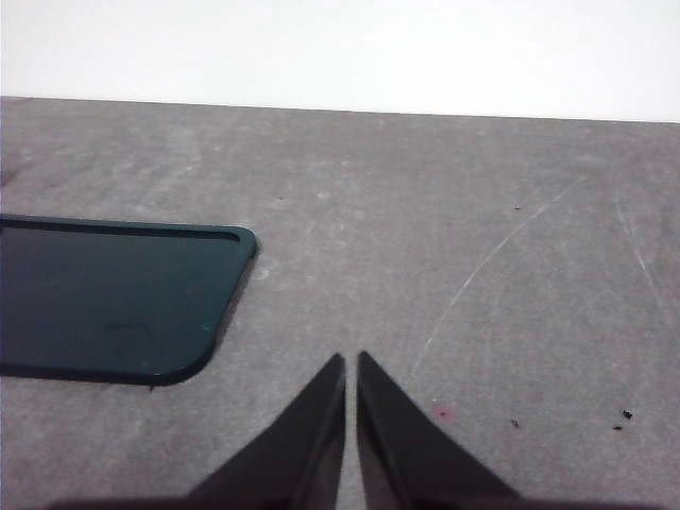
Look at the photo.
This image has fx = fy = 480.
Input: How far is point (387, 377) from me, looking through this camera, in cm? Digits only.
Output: 10.6
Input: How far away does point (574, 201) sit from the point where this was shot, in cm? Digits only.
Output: 47.3
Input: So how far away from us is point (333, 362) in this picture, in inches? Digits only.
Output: 4.5
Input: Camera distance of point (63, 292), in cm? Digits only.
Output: 32.8
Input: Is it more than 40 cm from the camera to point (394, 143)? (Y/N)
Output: Y.
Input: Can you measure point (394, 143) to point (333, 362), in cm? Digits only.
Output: 50.5
